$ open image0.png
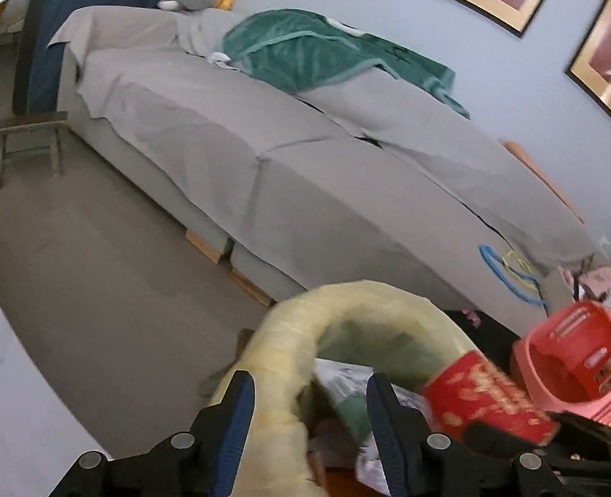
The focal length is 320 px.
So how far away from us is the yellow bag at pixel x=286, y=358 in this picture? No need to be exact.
Roughly 175mm
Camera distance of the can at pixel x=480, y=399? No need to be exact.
Roughly 156mm
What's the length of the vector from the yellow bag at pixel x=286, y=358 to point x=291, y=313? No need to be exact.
Roughly 33mm
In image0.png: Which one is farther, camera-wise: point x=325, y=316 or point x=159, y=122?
Point x=159, y=122
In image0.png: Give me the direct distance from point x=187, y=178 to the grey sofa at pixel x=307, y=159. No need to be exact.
Roughly 346mm
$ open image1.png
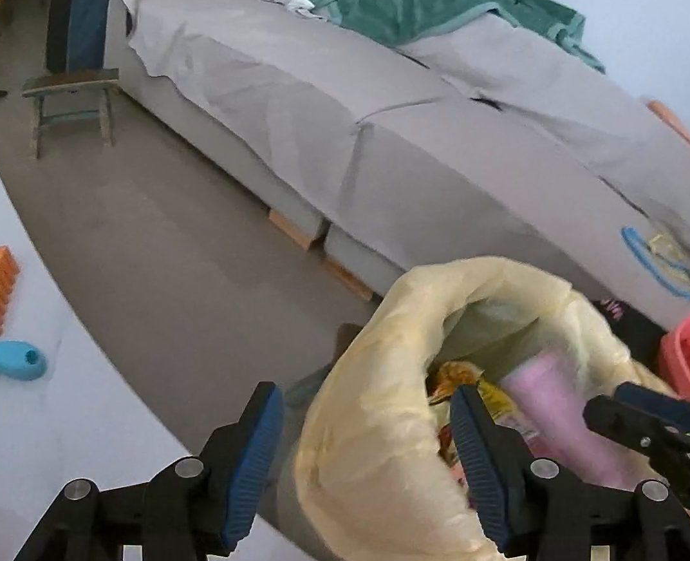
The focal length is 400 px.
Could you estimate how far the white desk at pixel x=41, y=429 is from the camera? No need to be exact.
Roughly 199mm
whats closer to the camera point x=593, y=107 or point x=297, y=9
Point x=593, y=107
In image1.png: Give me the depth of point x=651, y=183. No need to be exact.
Roughly 880mm
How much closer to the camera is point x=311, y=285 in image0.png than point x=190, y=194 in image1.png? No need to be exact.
251mm
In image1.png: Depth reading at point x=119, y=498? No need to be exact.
Roughly 68mm
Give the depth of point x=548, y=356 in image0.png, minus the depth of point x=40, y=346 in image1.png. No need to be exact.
125mm
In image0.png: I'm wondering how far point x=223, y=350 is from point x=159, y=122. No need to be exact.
Roughly 673mm
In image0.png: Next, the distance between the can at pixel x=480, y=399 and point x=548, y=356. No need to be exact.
Roughly 339mm
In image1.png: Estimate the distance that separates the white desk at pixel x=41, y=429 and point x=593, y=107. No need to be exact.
Roughly 1344mm
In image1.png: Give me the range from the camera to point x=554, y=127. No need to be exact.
Roughly 997mm
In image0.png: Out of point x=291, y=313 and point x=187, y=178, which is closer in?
Point x=291, y=313
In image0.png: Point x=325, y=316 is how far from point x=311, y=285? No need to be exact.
Roughly 549mm
